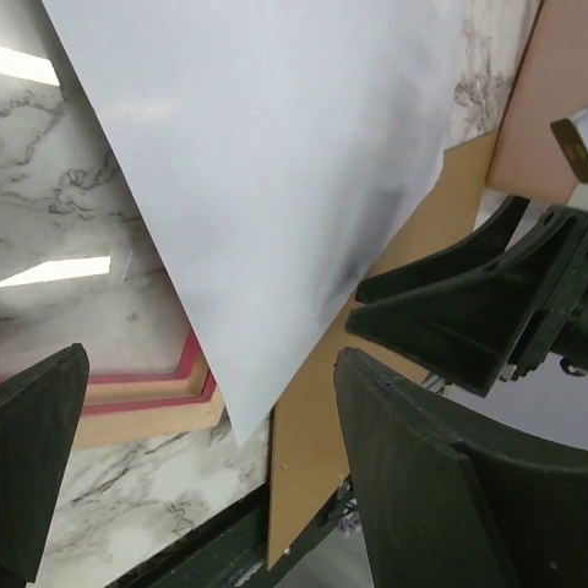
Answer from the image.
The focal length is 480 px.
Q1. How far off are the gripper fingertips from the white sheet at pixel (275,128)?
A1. 12.1 centimeters

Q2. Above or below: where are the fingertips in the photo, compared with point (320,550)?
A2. above

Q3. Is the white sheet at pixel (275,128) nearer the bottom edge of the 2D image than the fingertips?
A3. no

